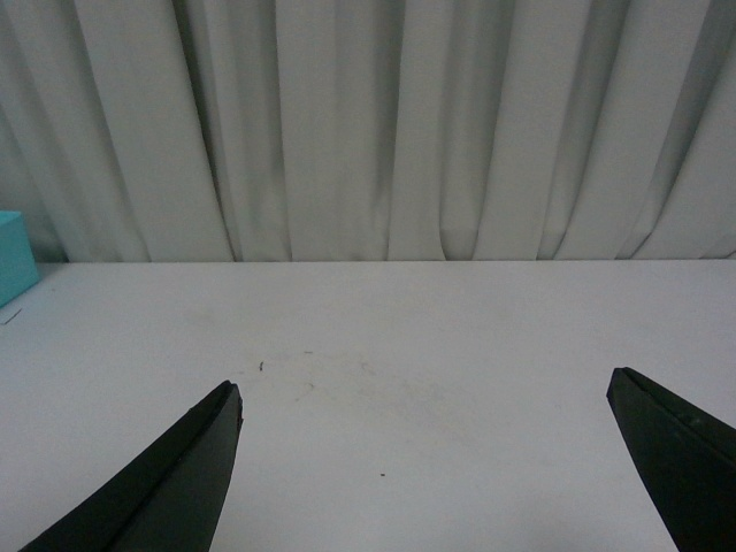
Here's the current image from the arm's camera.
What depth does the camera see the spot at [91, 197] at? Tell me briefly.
Estimated at 0.597 m.
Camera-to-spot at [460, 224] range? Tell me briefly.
Close to 0.627 m.
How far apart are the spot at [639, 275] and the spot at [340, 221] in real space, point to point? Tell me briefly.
Looks like 0.436 m.
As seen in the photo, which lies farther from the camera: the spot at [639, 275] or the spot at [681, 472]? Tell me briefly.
The spot at [639, 275], I'd say.
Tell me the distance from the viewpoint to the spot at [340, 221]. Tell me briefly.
0.616 m.
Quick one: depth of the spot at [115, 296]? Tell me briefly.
0.620 m, roughly.
